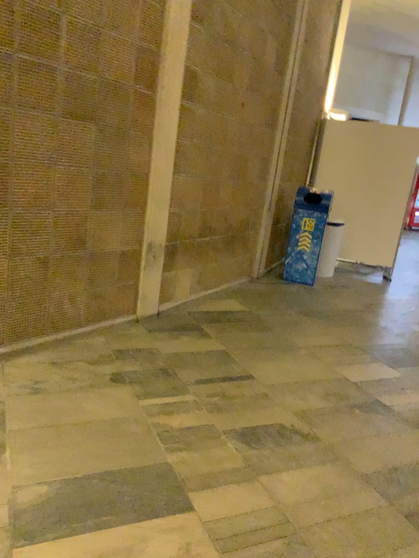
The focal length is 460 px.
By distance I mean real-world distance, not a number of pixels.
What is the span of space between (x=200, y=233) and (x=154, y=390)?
1766 millimetres

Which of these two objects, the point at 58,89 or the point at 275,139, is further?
the point at 275,139

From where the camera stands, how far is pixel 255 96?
164 inches

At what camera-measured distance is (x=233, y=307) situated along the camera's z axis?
398 cm

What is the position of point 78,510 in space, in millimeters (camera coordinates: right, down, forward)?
(-440, 802, 1562)

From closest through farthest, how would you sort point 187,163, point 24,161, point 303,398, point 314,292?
1. point 24,161
2. point 303,398
3. point 187,163
4. point 314,292

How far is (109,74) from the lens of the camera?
267cm

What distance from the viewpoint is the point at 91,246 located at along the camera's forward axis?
2898 millimetres

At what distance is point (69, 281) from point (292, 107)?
334 cm

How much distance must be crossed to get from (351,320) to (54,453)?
9.64ft

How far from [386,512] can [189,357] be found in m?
1.44

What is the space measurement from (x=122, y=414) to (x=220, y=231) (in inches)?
92.3

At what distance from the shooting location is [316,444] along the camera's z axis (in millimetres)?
2137

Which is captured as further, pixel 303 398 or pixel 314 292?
pixel 314 292

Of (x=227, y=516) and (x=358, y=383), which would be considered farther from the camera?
(x=358, y=383)

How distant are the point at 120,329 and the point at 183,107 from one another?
5.33ft

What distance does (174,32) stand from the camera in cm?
295

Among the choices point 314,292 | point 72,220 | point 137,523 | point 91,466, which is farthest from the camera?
point 314,292

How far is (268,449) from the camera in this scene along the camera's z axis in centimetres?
205

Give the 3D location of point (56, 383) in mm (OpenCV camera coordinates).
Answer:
(-776, 566, 2361)

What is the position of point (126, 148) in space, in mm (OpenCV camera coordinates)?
(-519, -788, 2920)

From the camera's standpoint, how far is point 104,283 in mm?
3066

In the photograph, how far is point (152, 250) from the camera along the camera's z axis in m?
3.33
